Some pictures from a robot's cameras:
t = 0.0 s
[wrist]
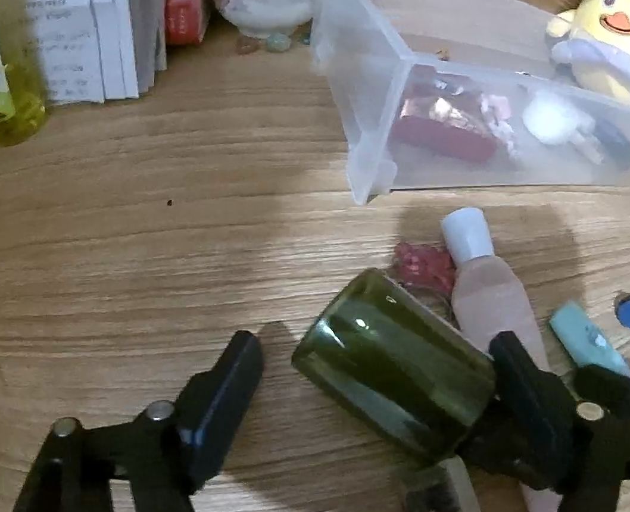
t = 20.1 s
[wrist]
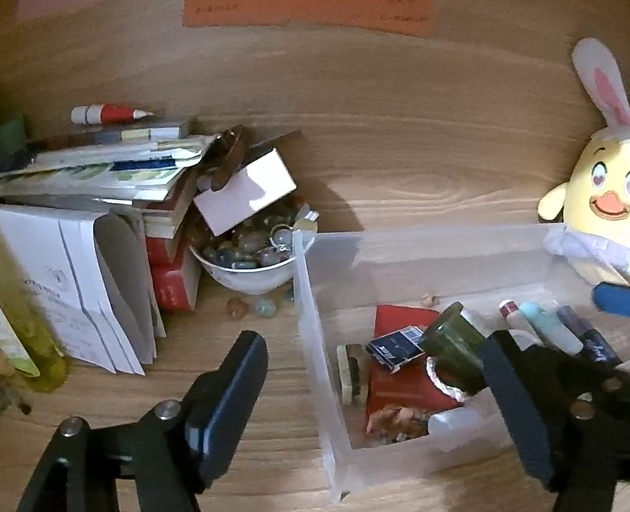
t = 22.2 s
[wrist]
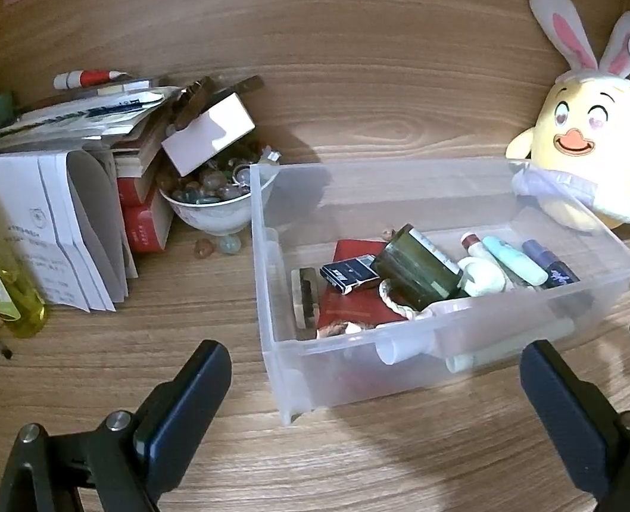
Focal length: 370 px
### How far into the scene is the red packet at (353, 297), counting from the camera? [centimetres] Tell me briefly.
23.6 cm, roughly.

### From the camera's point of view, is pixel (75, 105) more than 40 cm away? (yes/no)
No.

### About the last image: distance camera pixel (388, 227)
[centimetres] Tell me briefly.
I'd say 31.9 cm.

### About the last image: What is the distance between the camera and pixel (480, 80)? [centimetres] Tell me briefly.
Close to 33.6 cm.

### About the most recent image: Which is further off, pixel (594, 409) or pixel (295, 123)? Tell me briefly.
pixel (295, 123)

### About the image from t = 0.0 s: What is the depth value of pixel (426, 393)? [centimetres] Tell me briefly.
Pixel (426, 393) sits about 9.2 cm away.

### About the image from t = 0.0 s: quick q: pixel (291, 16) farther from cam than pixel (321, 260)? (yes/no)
Yes.

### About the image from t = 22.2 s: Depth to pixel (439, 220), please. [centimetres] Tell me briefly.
About 32.4 cm.

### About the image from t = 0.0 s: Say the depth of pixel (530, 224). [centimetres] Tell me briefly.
Close to 17.7 cm.

